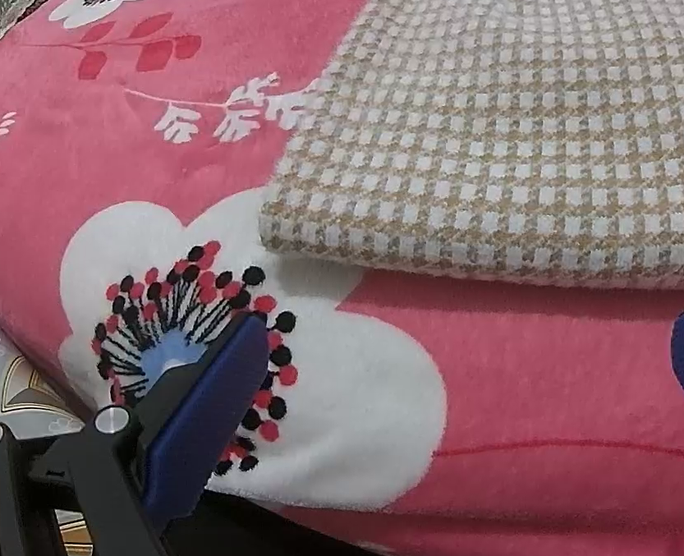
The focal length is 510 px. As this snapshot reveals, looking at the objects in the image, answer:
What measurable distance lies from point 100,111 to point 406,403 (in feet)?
1.01

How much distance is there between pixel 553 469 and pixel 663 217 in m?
0.11

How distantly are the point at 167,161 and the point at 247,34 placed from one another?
0.14m

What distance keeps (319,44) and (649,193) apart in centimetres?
24.0

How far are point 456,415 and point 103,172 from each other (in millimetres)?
255

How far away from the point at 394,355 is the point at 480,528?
8.2 centimetres

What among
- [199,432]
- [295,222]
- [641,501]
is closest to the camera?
[199,432]

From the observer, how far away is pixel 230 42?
0.35 m

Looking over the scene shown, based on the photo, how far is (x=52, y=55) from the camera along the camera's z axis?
1.431 feet

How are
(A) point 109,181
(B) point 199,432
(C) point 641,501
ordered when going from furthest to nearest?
(A) point 109,181, (C) point 641,501, (B) point 199,432

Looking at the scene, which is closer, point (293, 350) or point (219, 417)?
point (219, 417)

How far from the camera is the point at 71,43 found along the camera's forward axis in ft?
1.44

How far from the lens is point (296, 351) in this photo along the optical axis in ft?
0.71

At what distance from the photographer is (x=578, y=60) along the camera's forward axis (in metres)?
0.21

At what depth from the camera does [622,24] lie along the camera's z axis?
21.8cm

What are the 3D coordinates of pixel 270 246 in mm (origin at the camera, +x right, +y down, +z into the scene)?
(-32, -13, 225)

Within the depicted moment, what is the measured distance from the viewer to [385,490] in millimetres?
194

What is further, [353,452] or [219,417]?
[353,452]

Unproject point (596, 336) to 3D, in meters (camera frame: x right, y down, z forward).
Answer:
(0.106, 0.028, 0.194)

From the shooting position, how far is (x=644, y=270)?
18.0cm

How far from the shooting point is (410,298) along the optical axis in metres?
0.22

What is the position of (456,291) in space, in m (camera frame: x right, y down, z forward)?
(0.050, 0.006, 0.216)

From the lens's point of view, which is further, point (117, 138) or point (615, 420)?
point (117, 138)
